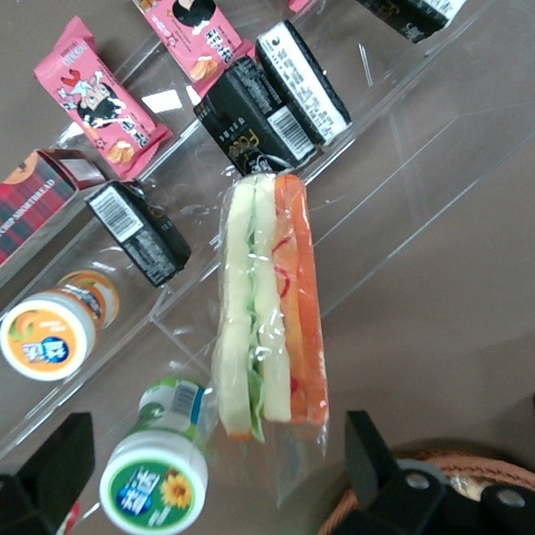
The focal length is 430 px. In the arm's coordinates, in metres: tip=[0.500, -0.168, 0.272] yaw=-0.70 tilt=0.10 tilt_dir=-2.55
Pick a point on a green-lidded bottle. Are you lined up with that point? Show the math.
Green-lidded bottle: at (157, 479)
Spot straight below the gripper: (231, 366)
Error right in the picture ~ -0.040 m
Error up in the picture ~ -0.067 m
Picture right, in the arm's axes = (cos(yaw), sin(yaw)) = (cos(-0.70), sin(-0.70)) = (0.765, -0.644)
Picture up, in the arm's axes = (-sin(yaw), cos(yaw)) = (0.644, 0.765)
Move = error right * picture right + error up * picture up = -0.040 * (0.765, -0.644) + (-0.067) * (0.644, 0.765) = (-0.074, -0.025) m
New position = tip + move = (0.500, -0.168) + (-0.074, -0.025) = (0.426, -0.193) m
Length of the move = sqrt((-0.074)**2 + (-0.025)**2) = 0.078 m
Lined up (within 0.02 m)? 0.078 >= 0.02, so no
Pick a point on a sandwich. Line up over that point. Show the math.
Sandwich: at (268, 305)
Spot straight below the gripper: (231, 366)
Error right in the picture ~ 0.017 m
Error up in the picture ~ 0.021 m
Picture right, in the arm's axes = (cos(yaw), sin(yaw)) = (cos(-0.70), sin(-0.70)) = (0.765, -0.644)
Picture up, in the arm's axes = (-sin(yaw), cos(yaw)) = (0.644, 0.765)
Move = error right * picture right + error up * picture up = 0.017 * (0.765, -0.644) + 0.021 * (0.644, 0.765) = (0.027, 0.005) m
New position = tip + move = (0.500, -0.168) + (0.027, 0.005) = (0.527, -0.163) m
Length of the move = sqrt(0.027**2 + 0.005**2) = 0.027 m
Lined up to begin with (within 0.02 m)? 0.027 >= 0.02, so no
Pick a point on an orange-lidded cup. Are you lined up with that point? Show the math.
Orange-lidded cup: at (47, 334)
Spot straight below the gripper: (231, 366)
Error right in the picture ~ -0.119 m
Error up in the picture ~ -0.010 m (measured in the arm's xy plane; from this camera angle, the point appears above the landing spot)
Picture right, in the arm's axes = (cos(yaw), sin(yaw)) = (cos(-0.70), sin(-0.70)) = (0.765, -0.644)
Picture up, in the arm's axes = (-sin(yaw), cos(yaw)) = (0.644, 0.765)
Move = error right * picture right + error up * picture up = -0.119 * (0.765, -0.644) + (-0.010) * (0.644, 0.765) = (-0.097, 0.069) m
New position = tip + move = (0.500, -0.168) + (-0.097, 0.069) = (0.403, -0.099) m
Length of the move = sqrt((-0.097)**2 + 0.069**2) = 0.119 m
Lined up (within 0.02 m)? 0.119 >= 0.02, so no
